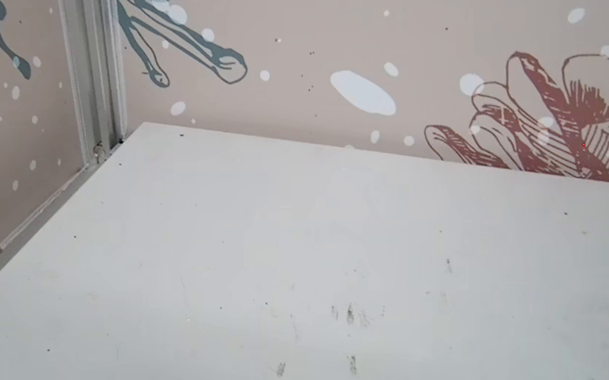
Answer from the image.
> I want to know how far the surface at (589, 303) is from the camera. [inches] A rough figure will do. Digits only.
14
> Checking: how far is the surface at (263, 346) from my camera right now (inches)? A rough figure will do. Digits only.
11
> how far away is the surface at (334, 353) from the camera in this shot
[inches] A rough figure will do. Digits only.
11
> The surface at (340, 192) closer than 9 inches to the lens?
no
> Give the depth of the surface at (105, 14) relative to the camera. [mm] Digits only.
476
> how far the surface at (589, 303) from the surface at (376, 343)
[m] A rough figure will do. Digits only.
0.14
